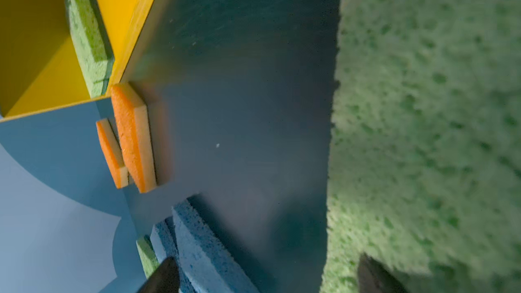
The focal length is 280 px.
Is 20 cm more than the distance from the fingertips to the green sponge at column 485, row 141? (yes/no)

yes

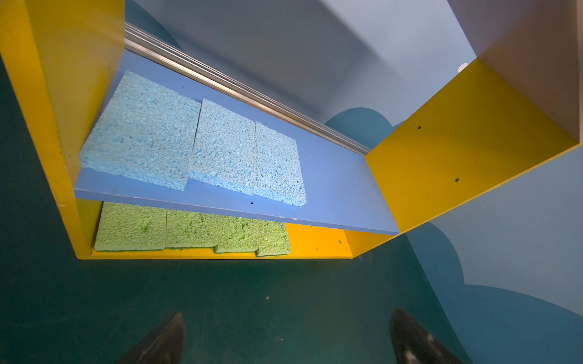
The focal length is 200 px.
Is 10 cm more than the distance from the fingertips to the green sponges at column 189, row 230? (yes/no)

no

